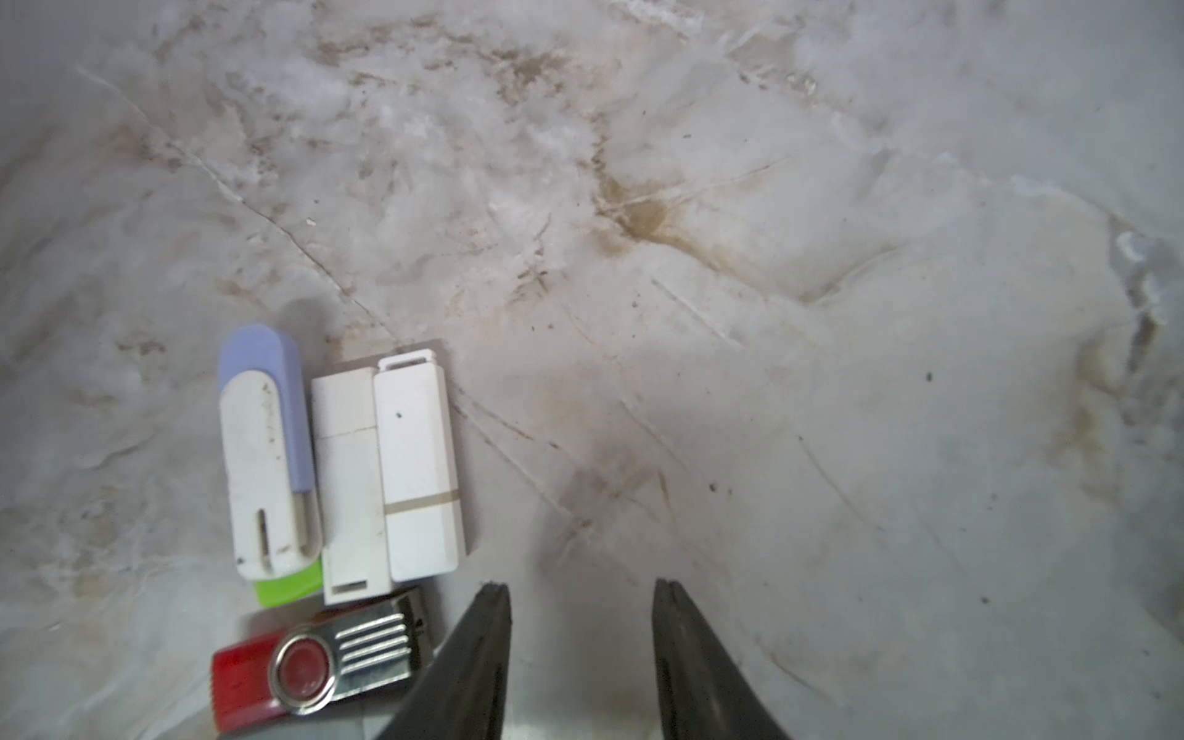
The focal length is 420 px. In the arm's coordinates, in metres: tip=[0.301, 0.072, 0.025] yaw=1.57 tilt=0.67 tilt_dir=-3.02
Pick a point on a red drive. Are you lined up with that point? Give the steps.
Red drive: at (355, 651)
Going straight down, the gripper lands at: (591, 584)
Error right in the image ≈ -0.057 m
Error up in the image ≈ -0.013 m
Image right, in the arm's axes = (cos(yaw), sin(yaw)) = (cos(1.57), sin(1.57)) = (0.001, 1.000)
Image up, in the arm's axes = (-sin(yaw), cos(yaw)) = (-1.000, 0.001)
Move = error right * image right + error up * image up = -0.057 * (0.001, 1.000) + (-0.013) * (-1.000, 0.001) = (0.013, -0.057) m
New position = tip + move = (0.301, 0.072) + (0.013, -0.057) = (0.314, 0.015) m
Length of the move = sqrt(0.013^2 + (-0.057)^2) = 0.058 m
Lined up (within 0.02 m)? 0.058 >= 0.02, so no
